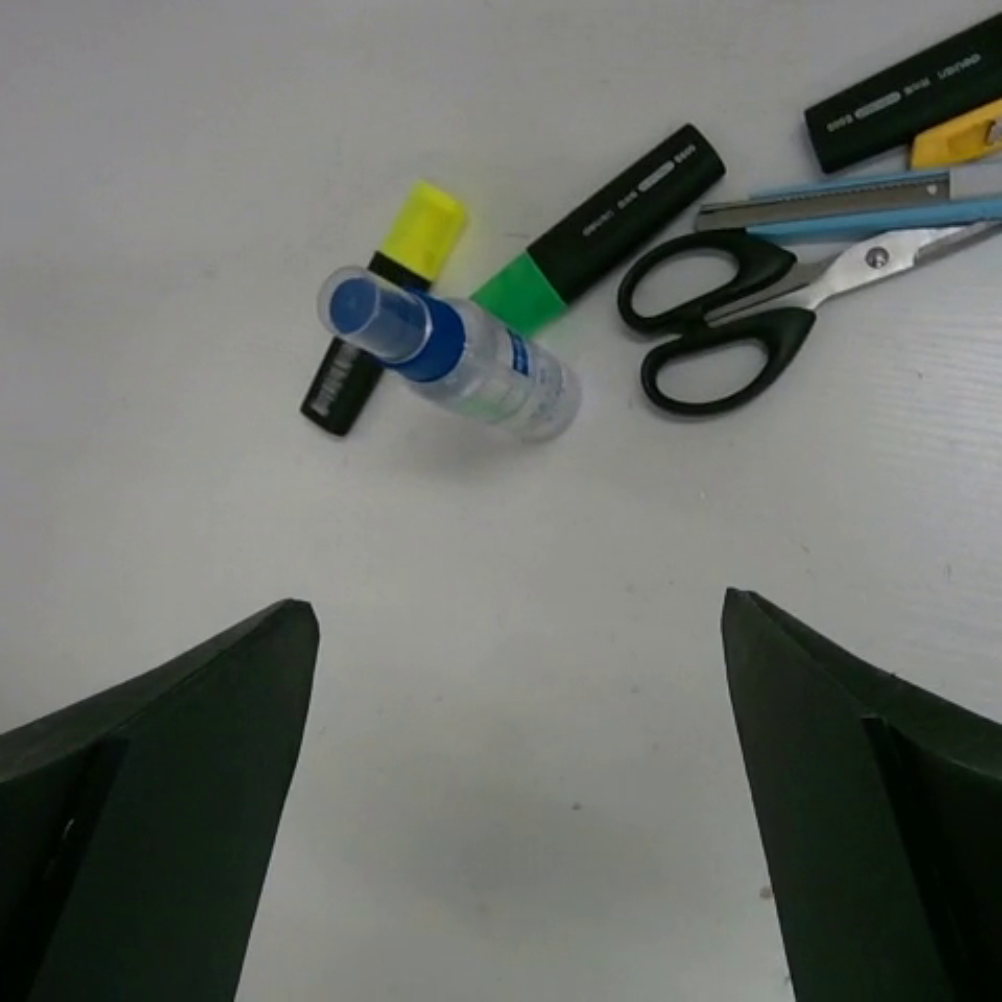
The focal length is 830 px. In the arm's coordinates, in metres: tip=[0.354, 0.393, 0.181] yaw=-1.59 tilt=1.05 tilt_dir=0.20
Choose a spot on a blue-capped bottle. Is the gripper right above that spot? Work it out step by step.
Blue-capped bottle: at (462, 360)
Where the gripper would land: (686, 614)
Gap right in the image ≈ -0.039 m
Gap up in the image ≈ 0.069 m
Image right, in the arm's axes = (cos(yaw), sin(yaw)) = (cos(-1.59), sin(-1.59)) = (-0.019, -1.000)
Image up, in the arm's axes = (-sin(yaw), cos(yaw)) = (1.000, -0.019)
Move = gap right × image right + gap up × image up = -0.039 × (-0.019, -1.000) + 0.069 × (1.000, -0.019) = (0.070, 0.038) m
Target = tip + move = (0.354, 0.393) + (0.070, 0.038) = (0.424, 0.431) m
Distance to move = √(0.070² + 0.038²) = 0.080 m
Lined up (within 0.02 m)? 0.080 ≥ 0.02, so no
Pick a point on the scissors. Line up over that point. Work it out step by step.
Scissors: at (762, 307)
Where the gripper would land: (686, 614)
Gap right in the image ≈ 0.033 m
Gap up in the image ≈ 0.104 m
Image right, in the arm's axes = (cos(yaw), sin(yaw)) = (cos(-1.59), sin(-1.59)) = (-0.019, -1.000)
Image up, in the arm's axes = (-sin(yaw), cos(yaw)) = (1.000, -0.019)
Move = gap right × image right + gap up × image up = 0.033 × (-0.019, -1.000) + 0.104 × (1.000, -0.019) = (0.103, -0.035) m
Target = tip + move = (0.354, 0.393) + (0.103, -0.035) = (0.457, 0.358) m
Distance to move = √(0.103² + (-0.035)²) = 0.109 m
Already lined up (within 0.02 m)? 0.109 ≥ 0.02, so no
